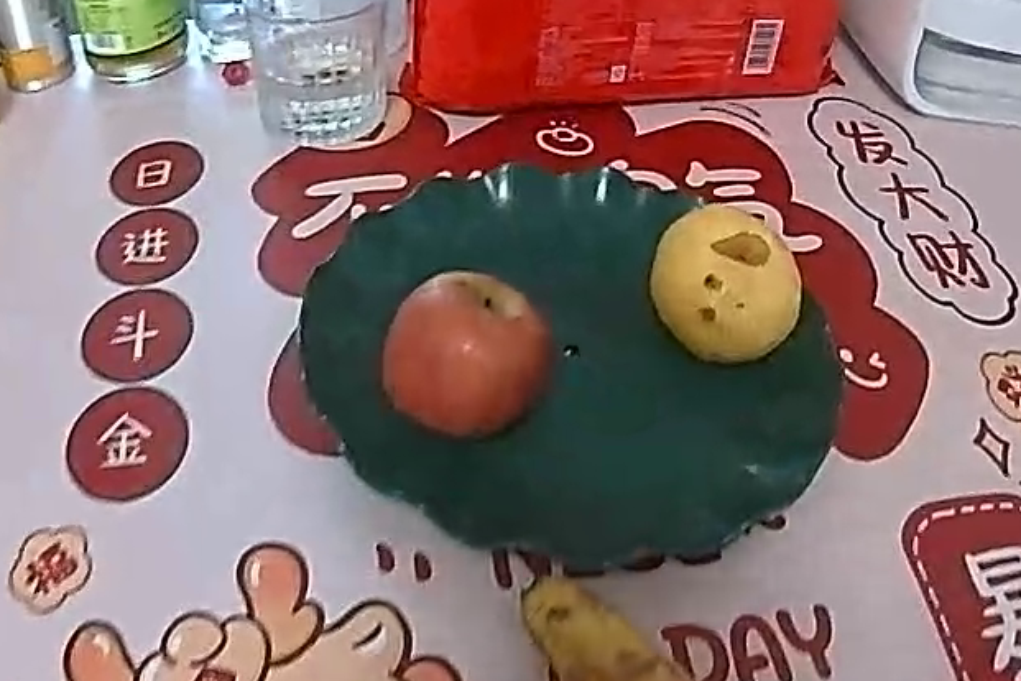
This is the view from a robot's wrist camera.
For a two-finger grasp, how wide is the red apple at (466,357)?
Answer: Approximately 0.064 meters.
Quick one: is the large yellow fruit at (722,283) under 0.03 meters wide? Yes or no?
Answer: No.
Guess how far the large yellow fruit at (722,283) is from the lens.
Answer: Approximately 0.411 meters.
